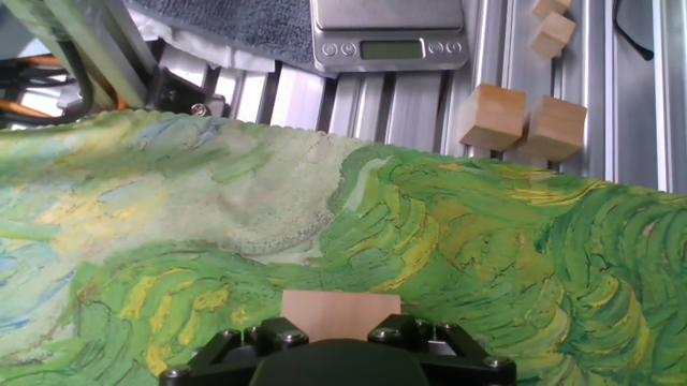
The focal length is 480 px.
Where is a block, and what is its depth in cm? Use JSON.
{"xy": [492, 110], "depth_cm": 30.9}
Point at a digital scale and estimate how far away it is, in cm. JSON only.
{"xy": [376, 35], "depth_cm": 32.9}
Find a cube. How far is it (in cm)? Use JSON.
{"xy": [556, 30], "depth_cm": 34.4}
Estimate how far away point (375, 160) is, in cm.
31.9
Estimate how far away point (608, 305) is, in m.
0.309
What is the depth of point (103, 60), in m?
0.231
